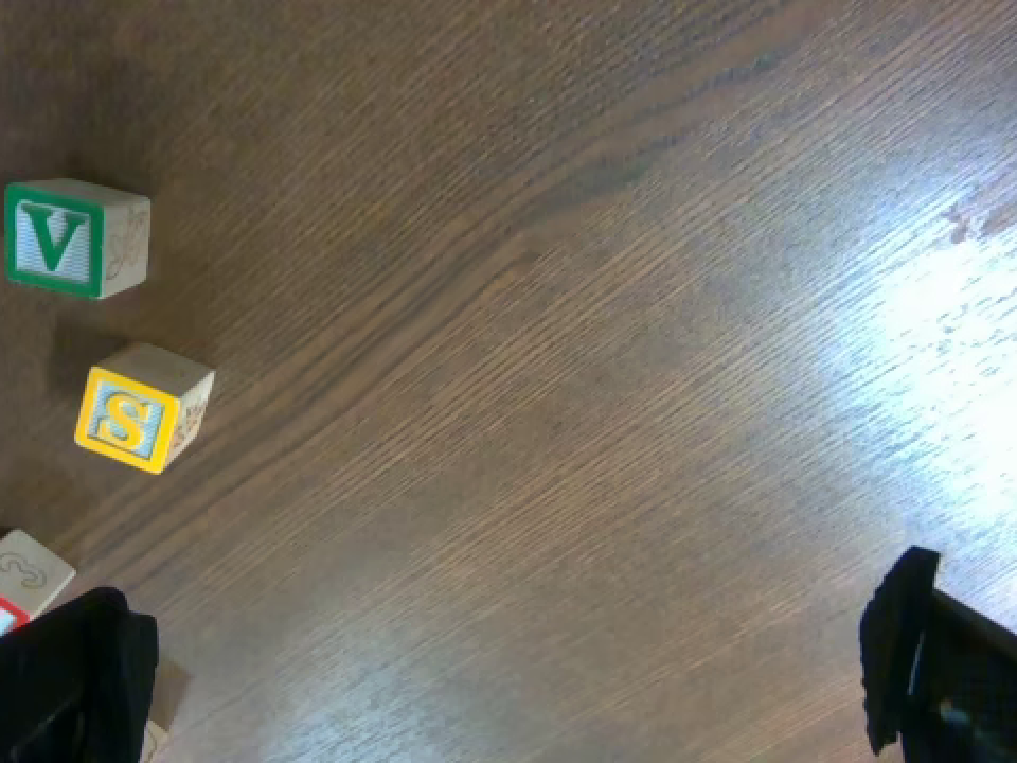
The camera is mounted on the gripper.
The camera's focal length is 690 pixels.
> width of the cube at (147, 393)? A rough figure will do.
4 centimeters
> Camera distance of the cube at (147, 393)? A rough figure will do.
22 centimeters
